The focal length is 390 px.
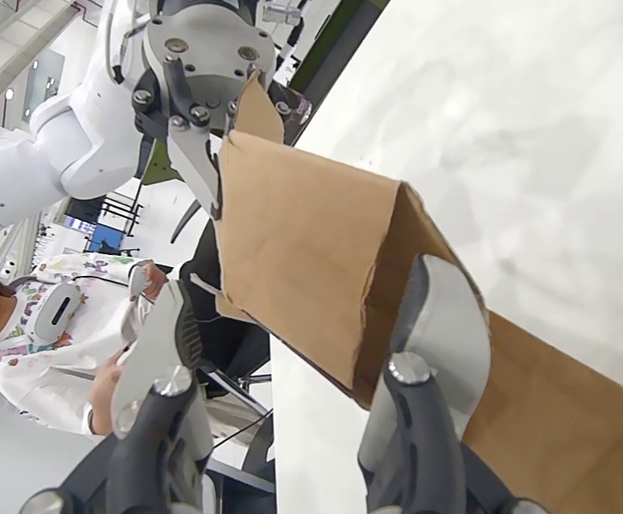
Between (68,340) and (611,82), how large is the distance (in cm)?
102.0

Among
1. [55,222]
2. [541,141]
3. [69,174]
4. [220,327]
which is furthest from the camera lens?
[55,222]

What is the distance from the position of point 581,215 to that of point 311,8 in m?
1.500

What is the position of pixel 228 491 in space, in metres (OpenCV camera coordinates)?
(-0.167, 0.467, 0.729)

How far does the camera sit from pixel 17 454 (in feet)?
1.279

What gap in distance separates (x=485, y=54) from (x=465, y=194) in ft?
0.434

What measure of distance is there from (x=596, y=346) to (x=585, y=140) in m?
0.130

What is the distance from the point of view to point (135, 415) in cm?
7.7

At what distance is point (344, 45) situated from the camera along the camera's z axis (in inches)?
43.30

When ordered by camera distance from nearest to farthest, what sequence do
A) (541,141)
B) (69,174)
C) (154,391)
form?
1. (154,391)
2. (541,141)
3. (69,174)

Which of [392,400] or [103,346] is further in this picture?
[103,346]

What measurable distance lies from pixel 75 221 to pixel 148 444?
6057mm

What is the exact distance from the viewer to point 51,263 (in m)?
0.969

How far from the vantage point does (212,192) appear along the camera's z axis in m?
0.185

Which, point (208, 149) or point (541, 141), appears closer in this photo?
point (208, 149)

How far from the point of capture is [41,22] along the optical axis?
17.422 feet

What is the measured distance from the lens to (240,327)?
844 millimetres

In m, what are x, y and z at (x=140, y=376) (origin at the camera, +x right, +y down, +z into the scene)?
(-0.040, 0.028, 0.087)

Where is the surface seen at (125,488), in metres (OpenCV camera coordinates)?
(-0.032, 0.040, 0.062)

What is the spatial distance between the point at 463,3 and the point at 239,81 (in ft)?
0.995

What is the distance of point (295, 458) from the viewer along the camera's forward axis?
407 millimetres

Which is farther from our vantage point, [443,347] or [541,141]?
[541,141]

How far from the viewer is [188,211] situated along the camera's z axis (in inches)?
41.76
